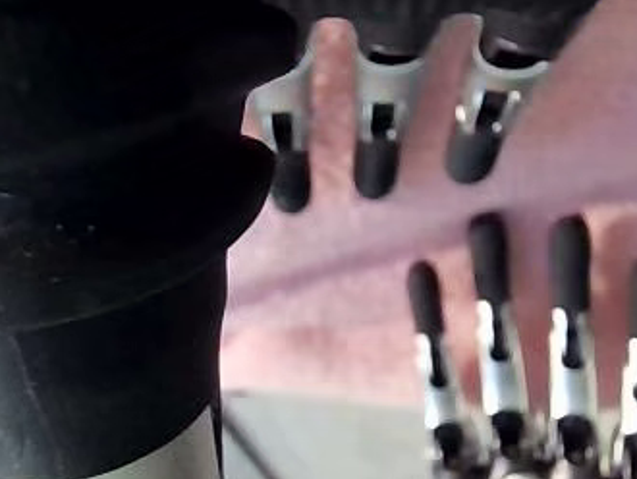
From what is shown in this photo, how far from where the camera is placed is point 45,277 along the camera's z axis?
0.177 feet

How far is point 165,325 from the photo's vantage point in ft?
0.220

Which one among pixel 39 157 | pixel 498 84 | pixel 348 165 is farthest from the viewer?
pixel 348 165

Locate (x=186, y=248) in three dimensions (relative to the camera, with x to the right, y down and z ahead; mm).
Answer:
(-14, 1, 61)

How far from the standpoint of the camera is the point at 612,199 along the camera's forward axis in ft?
0.714

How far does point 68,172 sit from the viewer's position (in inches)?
2.05

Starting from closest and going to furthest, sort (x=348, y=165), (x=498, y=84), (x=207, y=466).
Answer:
1. (x=207, y=466)
2. (x=498, y=84)
3. (x=348, y=165)

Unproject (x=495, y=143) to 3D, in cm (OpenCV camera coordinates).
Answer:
(4.7, -2.5, 15.4)

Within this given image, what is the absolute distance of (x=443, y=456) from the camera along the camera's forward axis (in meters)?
0.233

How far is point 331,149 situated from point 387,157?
0.033 m

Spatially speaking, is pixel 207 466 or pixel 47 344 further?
pixel 207 466

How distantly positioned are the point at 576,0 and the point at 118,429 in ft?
0.299

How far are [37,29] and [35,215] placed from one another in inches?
0.66

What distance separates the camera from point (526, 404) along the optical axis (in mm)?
235

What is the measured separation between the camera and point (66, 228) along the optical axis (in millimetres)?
55

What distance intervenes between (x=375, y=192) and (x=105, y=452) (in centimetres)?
13.0

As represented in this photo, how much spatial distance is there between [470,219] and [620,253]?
0.062 meters

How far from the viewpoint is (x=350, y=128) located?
0.618 feet

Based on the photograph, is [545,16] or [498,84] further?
[498,84]

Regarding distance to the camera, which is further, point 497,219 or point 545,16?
point 497,219

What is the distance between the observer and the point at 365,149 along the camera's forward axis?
16.6 cm

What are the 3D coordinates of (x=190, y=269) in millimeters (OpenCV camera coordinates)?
(-14, 3, 63)
